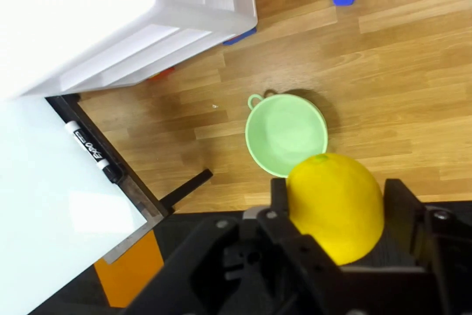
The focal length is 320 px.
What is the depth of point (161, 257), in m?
2.043
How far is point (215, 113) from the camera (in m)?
0.679
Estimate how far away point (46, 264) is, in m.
0.464
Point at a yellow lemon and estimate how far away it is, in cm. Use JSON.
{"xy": [334, 195], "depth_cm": 15.5}
